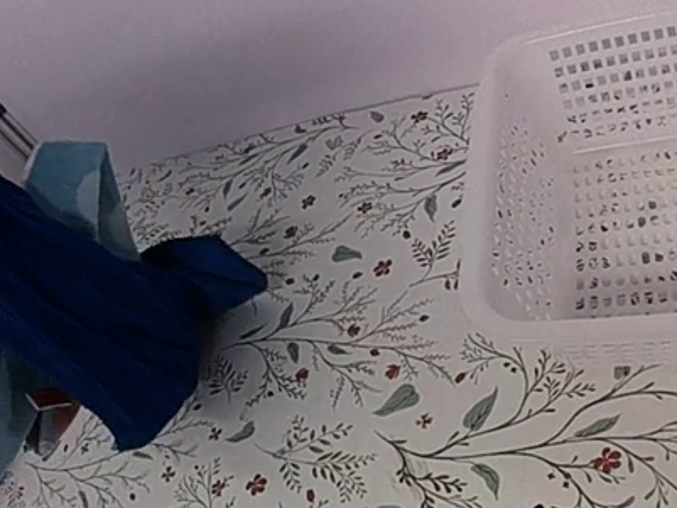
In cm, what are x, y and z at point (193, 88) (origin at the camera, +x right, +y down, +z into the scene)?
(-18.1, -21.1, 69.4)

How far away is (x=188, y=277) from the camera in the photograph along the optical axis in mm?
467

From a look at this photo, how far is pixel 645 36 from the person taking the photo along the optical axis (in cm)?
36.3

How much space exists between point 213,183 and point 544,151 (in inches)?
16.65

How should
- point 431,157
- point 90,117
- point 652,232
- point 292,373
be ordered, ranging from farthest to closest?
1. point 90,117
2. point 431,157
3. point 292,373
4. point 652,232

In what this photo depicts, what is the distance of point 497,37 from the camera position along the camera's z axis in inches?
20.71

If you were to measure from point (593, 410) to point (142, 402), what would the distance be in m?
0.305

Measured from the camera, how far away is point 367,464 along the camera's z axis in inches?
14.45

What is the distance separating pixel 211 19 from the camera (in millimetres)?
600

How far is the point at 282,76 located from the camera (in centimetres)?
64.6

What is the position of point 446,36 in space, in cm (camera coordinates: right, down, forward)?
(11.1, -21.6, 54.2)

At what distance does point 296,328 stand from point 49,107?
591 millimetres

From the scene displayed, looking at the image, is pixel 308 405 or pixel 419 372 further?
pixel 308 405

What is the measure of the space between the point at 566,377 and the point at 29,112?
85.5 cm

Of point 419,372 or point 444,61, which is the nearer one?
point 419,372

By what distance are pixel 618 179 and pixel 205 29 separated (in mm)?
466

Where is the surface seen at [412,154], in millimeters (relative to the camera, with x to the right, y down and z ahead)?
(72, -96, 550)

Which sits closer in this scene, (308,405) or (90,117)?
(308,405)

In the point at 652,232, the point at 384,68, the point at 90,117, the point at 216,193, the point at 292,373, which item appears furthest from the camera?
the point at 90,117

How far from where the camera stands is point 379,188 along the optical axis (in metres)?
0.544

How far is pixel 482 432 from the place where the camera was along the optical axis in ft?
1.128

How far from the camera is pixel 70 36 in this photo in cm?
66.6

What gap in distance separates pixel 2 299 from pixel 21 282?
0.065ft
